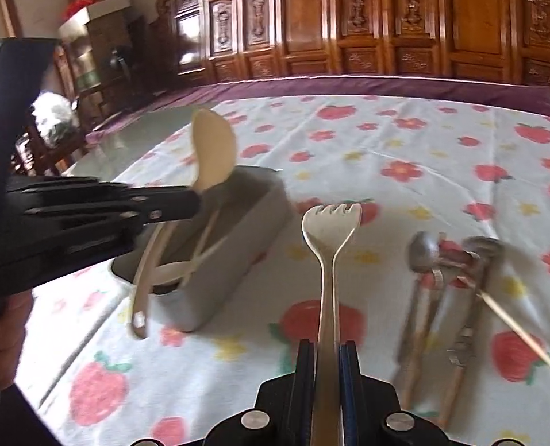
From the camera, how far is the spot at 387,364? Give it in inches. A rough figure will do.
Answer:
10 inches
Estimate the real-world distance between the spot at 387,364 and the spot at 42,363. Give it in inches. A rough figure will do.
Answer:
15 inches
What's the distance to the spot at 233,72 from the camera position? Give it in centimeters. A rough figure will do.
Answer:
166 centimeters
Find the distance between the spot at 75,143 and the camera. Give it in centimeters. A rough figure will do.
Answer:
174 centimeters
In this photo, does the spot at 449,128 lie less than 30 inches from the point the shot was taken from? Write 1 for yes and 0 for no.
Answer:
1
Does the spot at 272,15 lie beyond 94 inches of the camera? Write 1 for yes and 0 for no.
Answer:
0
